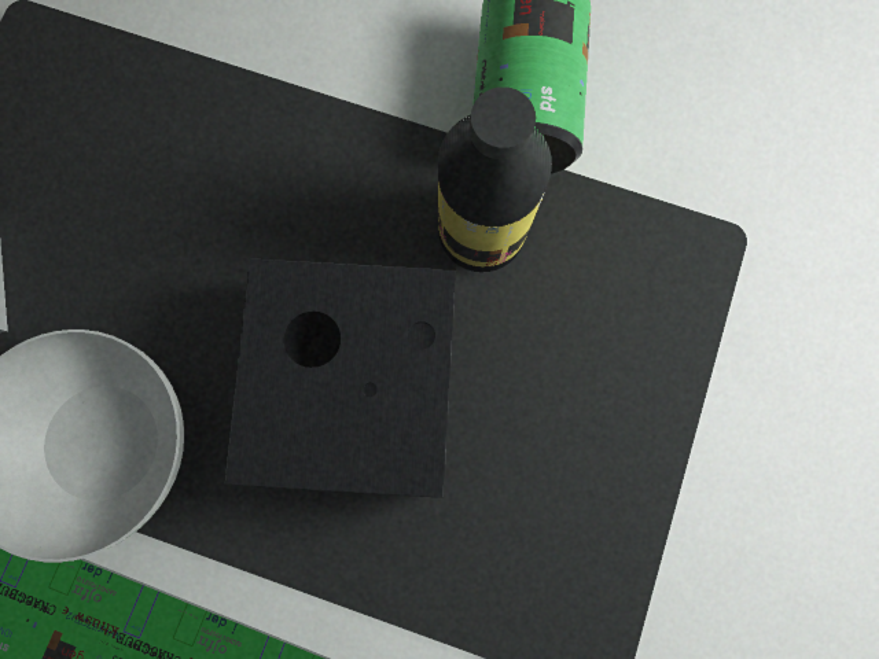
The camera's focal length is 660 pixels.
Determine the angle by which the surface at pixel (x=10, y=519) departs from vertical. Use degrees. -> 30
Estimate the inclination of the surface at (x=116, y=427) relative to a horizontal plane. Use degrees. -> 0
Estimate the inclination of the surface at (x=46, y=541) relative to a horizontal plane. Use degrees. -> 61
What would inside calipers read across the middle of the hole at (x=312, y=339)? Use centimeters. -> 3.3
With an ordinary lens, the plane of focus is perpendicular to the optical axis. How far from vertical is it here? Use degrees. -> 80
